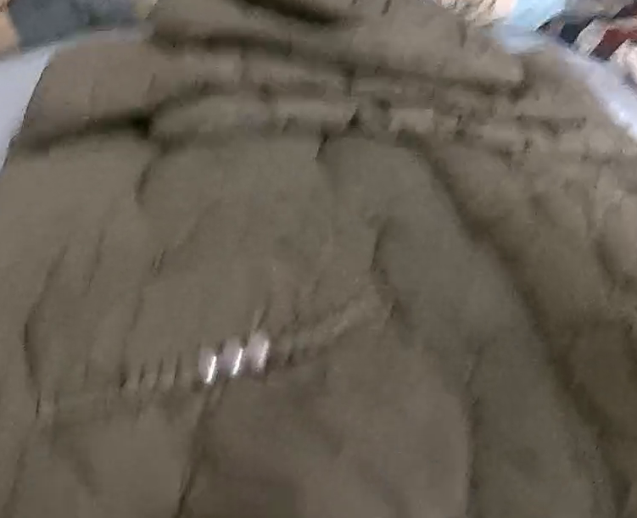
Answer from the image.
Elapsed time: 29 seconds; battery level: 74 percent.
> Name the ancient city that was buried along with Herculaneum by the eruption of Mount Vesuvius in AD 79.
The city was Pompeii.
> How much further from the camera does the surface at column 374, row 415 appear to be than the surface at column 57, row 516? Tell me briefly.
Around 0.041 m, I think.
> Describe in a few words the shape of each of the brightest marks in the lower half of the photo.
Short, slightly slanted oval
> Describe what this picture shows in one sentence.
A blurry close-up shows a wrinkled grey-brown fabric item, possibly a coat, spread over a pale surface.
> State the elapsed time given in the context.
The elapsed time is 29 seconds.
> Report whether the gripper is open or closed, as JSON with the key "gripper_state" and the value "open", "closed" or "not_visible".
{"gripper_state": "not_visible"}
